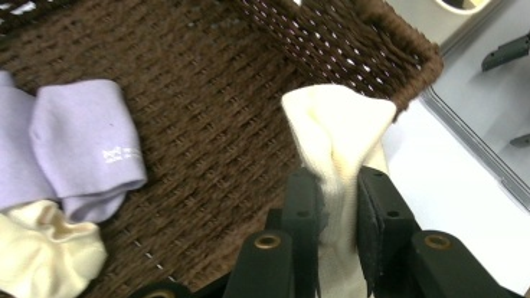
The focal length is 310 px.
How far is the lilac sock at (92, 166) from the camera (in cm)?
21.8
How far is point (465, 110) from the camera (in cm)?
29.7
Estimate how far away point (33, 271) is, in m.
0.20
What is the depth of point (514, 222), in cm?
28.0
